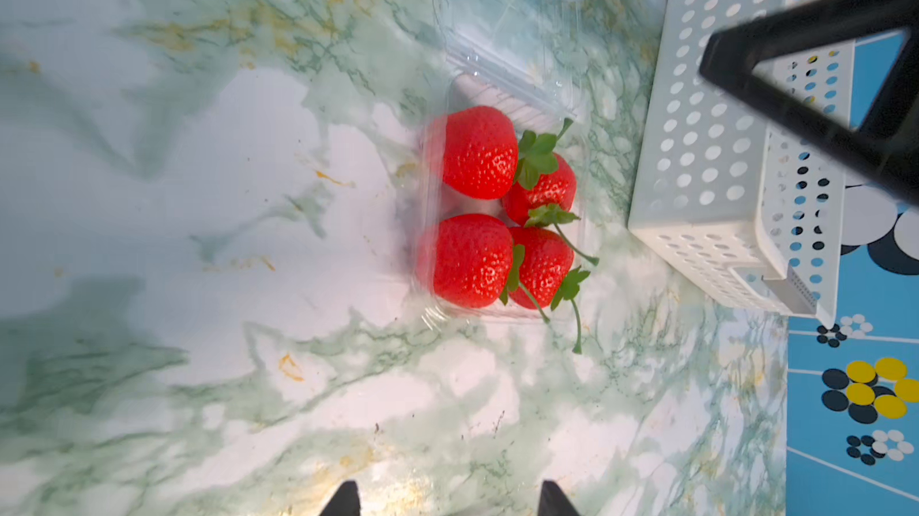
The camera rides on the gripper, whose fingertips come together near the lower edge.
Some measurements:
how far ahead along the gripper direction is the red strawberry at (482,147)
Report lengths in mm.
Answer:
approximately 119 millimetres
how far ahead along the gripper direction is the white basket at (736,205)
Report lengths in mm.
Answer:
approximately 164 millimetres
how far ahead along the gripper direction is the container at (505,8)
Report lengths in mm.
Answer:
approximately 193 millimetres
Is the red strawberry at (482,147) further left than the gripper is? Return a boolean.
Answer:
false
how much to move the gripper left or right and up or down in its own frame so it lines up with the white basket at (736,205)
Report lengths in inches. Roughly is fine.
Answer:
7 inches right, then 1 inch up
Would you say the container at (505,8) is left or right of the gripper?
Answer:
right
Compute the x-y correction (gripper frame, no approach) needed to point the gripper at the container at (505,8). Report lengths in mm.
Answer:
35 millimetres right, 119 millimetres up
